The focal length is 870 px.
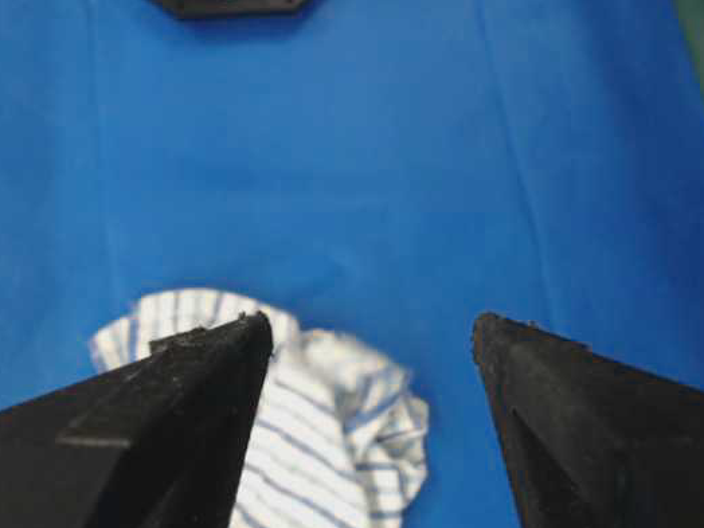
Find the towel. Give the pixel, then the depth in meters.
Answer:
[317,453], 0.492 meters

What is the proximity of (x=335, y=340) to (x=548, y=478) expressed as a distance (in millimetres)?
409

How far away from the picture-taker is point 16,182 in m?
0.56

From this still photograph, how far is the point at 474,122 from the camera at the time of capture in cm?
60.6

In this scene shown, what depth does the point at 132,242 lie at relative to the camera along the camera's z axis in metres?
0.55

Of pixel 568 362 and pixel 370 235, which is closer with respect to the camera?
pixel 568 362

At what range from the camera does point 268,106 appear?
1.950 feet

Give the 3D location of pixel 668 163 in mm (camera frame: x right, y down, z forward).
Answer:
(221, -70, 607)

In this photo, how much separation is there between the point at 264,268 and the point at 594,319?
0.21 meters

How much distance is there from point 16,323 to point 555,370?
467 millimetres

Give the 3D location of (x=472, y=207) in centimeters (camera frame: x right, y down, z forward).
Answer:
(8.0, -3.8, 58.0)

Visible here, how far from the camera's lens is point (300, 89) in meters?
0.60

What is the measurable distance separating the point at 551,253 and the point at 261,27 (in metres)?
0.26

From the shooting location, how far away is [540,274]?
1.855 ft

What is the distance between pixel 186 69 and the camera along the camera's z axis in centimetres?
60.0

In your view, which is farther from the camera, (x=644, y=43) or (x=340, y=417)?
(x=644, y=43)

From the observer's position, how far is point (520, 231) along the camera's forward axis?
57.7cm

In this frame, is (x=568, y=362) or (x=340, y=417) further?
(x=340, y=417)
